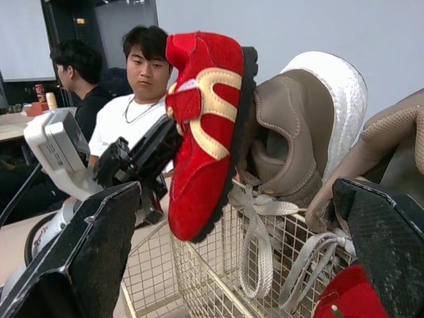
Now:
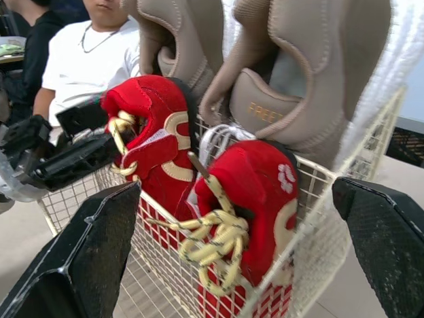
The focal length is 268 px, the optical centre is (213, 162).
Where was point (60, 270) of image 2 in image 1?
on the gripper
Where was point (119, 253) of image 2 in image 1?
on the gripper
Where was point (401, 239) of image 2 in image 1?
on the gripper
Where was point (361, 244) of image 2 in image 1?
on the gripper
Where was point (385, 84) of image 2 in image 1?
out of view
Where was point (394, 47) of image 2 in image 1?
out of view
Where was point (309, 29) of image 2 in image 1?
out of view
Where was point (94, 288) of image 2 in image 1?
on the gripper
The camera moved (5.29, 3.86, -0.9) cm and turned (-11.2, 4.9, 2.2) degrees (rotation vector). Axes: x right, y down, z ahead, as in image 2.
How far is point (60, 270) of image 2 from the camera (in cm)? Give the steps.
Same point in image 1: it moves with the camera, so can't triangulate
Estimated depth ≈ 5.6 cm
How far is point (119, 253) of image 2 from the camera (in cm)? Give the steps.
Same point in image 1: it moves with the camera, so can't triangulate
Estimated depth ≈ 8.2 cm
